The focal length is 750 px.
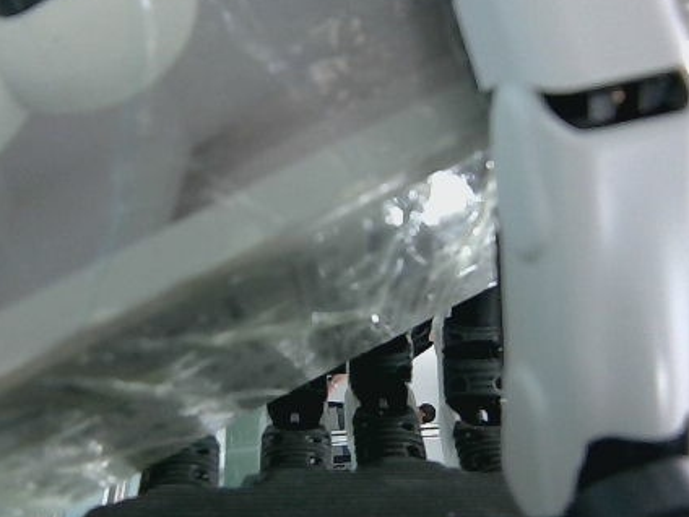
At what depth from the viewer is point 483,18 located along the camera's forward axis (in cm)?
8.9

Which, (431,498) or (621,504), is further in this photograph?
(431,498)

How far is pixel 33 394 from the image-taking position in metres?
0.12

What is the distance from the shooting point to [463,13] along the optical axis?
0.304ft

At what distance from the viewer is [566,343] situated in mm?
86

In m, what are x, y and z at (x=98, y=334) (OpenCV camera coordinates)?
(-0.038, 0.012, 0.116)

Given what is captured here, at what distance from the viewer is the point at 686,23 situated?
0.12m

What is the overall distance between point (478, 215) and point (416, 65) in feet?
0.13

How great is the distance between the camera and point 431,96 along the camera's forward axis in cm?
11.5

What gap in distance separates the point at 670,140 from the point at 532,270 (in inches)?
0.81

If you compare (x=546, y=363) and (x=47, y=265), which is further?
(x=47, y=265)

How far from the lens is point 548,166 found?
3.36 inches

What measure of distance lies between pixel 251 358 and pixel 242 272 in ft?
0.16

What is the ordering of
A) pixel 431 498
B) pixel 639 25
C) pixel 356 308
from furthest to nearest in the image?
pixel 356 308 → pixel 431 498 → pixel 639 25

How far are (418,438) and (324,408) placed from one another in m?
0.03

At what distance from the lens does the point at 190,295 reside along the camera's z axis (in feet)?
0.39

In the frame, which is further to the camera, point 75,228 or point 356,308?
point 356,308

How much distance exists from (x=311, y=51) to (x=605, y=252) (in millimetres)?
59

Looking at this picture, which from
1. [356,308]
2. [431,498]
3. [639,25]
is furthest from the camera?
[356,308]

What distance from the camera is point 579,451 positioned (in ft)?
0.28

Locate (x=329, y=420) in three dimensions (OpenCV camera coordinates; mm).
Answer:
(-5, 49, 230)

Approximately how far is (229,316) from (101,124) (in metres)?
0.04

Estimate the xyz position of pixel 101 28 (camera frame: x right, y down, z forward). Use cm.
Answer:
(-4.0, -3.8, 12.1)
